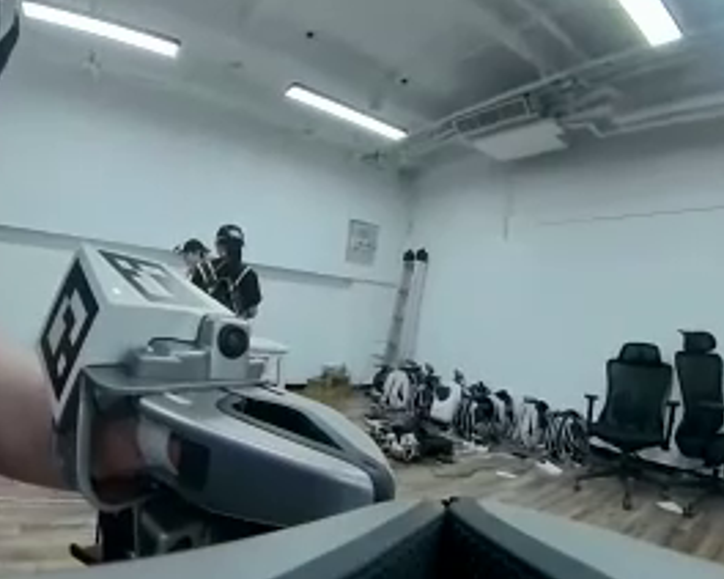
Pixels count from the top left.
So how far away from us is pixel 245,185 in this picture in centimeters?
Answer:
482 centimeters
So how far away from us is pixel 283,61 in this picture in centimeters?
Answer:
363 centimeters
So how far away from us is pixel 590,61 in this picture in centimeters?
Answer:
271 centimeters
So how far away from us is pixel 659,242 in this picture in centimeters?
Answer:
294 centimeters
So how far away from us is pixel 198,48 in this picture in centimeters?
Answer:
354 centimeters
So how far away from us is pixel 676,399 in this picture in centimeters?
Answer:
261 centimeters
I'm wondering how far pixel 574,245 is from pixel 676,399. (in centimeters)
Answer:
174 centimeters
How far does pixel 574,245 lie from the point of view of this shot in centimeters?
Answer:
368 centimeters
